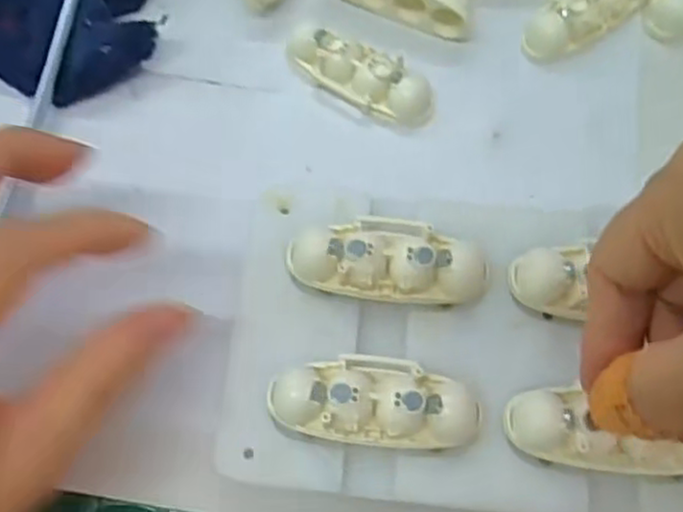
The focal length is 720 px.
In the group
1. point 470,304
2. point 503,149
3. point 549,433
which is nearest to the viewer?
point 549,433

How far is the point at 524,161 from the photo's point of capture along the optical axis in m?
0.275

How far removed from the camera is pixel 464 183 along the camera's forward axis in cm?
27.3

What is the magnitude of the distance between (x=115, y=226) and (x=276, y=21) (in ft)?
0.445

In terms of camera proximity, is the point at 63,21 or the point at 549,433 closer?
the point at 549,433

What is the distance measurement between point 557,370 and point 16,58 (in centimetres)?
23.1

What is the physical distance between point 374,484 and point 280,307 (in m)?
0.063

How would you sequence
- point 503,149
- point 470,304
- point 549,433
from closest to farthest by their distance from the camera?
1. point 549,433
2. point 470,304
3. point 503,149

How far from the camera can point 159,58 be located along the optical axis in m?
0.290

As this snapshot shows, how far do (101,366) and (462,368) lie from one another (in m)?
0.110

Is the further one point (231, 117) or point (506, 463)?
point (231, 117)

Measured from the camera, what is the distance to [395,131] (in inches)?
11.09

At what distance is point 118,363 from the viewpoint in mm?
197

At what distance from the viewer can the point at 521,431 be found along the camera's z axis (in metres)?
0.216

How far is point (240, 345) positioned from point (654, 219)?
0.421 ft

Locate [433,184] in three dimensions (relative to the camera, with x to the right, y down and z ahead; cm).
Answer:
(3.5, -2.7, 27.4)

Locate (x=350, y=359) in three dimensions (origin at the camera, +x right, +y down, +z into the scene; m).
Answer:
(0.003, 0.032, 0.224)

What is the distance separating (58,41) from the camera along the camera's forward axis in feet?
0.910

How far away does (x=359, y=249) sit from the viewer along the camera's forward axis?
0.749ft

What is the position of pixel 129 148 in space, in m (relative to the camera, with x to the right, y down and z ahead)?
(-0.081, -0.041, 0.274)

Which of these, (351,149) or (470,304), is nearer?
(470,304)

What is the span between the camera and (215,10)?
29.7cm

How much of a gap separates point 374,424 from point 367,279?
4.5cm
